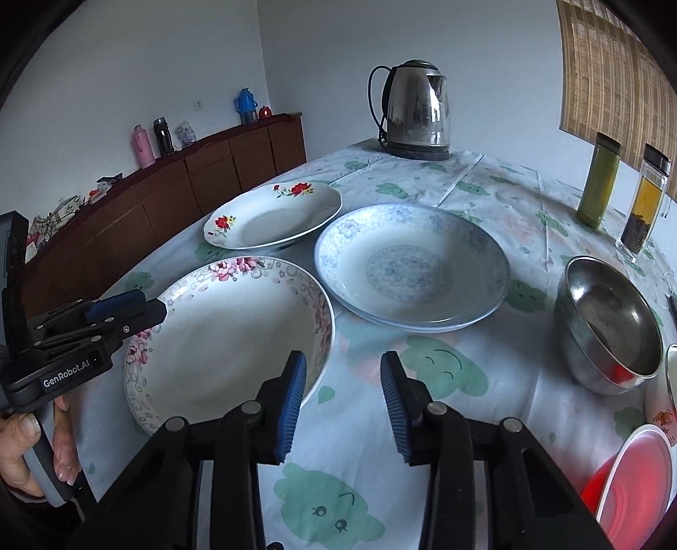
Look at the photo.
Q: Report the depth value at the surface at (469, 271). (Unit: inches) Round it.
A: approximately 9 inches
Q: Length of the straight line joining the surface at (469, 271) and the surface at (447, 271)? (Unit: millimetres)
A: approximately 22 millimetres
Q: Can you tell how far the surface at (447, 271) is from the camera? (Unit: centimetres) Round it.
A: approximately 23 centimetres
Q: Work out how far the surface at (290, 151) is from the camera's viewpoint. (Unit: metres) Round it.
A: approximately 2.14 metres
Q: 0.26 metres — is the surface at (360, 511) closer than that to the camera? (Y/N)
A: Y
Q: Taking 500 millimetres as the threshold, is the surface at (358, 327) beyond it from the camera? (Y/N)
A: N
